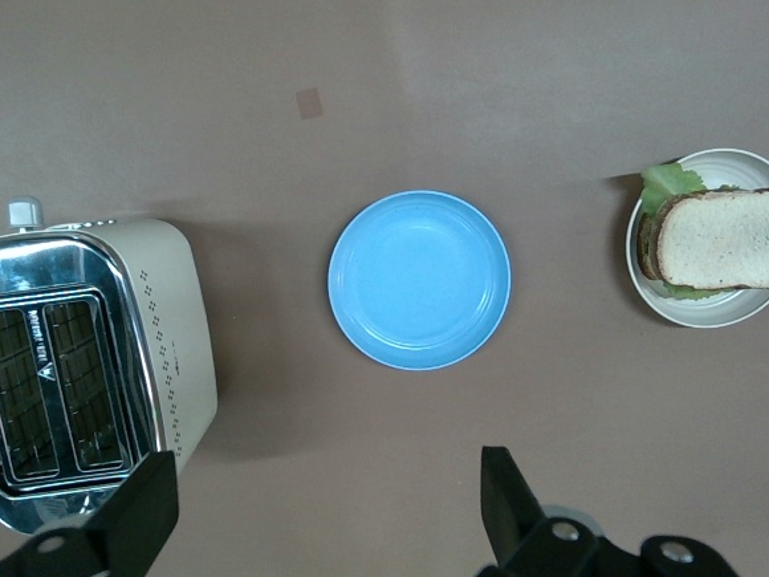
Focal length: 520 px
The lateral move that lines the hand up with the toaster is 8.7 inches left.
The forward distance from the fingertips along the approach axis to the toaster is 9.5 inches.
